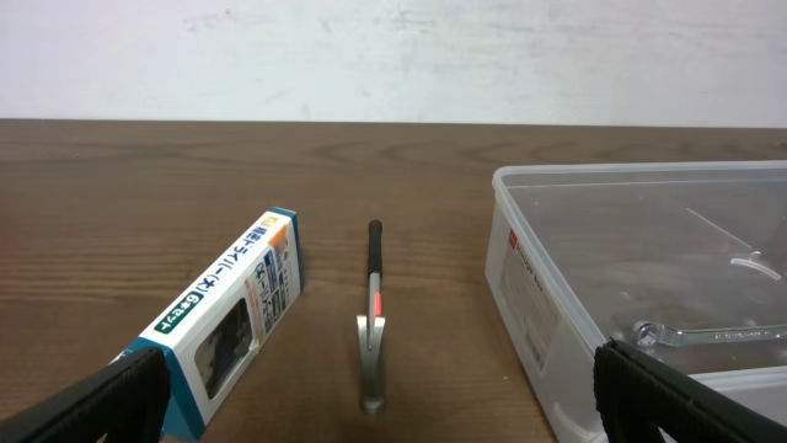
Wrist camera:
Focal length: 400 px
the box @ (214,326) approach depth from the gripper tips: 10 cm
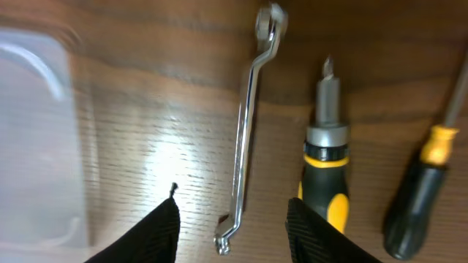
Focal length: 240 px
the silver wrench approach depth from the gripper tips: 7 cm
